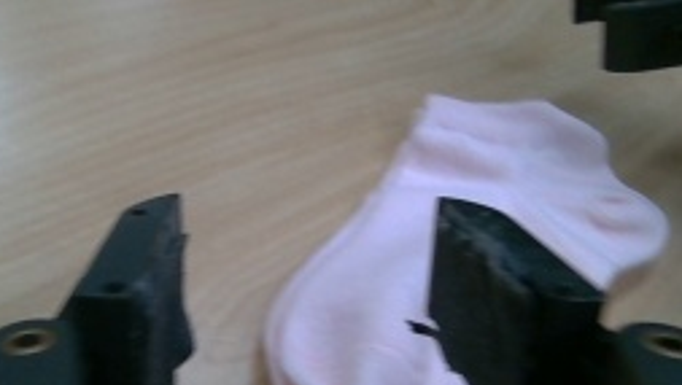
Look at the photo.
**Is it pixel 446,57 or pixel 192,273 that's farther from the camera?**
Comparing pixel 446,57 with pixel 192,273, the object at greater depth is pixel 446,57.

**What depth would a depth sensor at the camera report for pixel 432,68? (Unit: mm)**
The distance from the camera to pixel 432,68 is 319mm.

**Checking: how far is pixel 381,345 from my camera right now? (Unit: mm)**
The camera sees pixel 381,345 at a depth of 151mm.

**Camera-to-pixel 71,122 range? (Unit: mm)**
From the lens, pixel 71,122 is about 190mm away.

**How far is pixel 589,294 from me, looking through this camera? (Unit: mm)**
In this image, the depth of pixel 589,294 is roughly 75mm.

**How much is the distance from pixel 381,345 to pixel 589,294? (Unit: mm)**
The segment joining pixel 381,345 and pixel 589,294 has a length of 83mm.

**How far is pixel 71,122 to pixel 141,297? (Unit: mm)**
The real-world distance between pixel 71,122 and pixel 141,297 is approximately 143mm.

